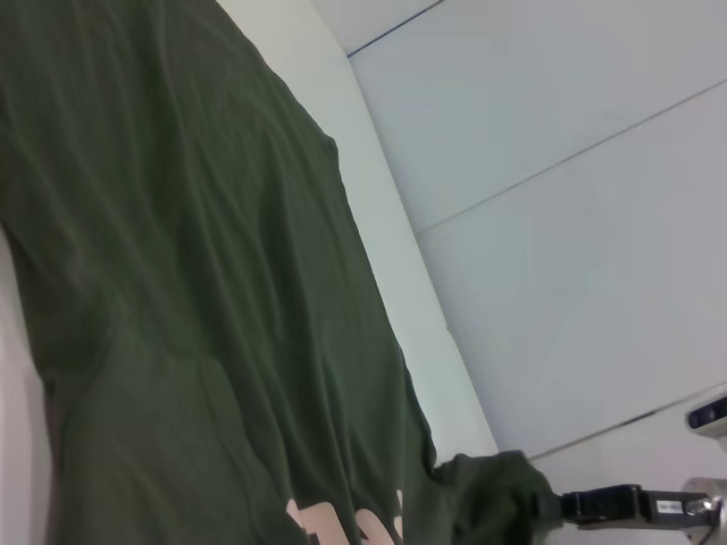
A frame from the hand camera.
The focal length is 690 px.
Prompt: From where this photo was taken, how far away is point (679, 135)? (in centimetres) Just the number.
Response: 98.0

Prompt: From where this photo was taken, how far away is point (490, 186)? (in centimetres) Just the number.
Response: 107.7

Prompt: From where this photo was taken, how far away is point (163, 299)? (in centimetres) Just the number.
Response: 31.6

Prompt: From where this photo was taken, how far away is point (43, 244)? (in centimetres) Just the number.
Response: 24.0

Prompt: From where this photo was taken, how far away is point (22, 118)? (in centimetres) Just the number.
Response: 26.8

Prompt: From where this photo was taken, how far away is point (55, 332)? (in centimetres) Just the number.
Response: 23.5

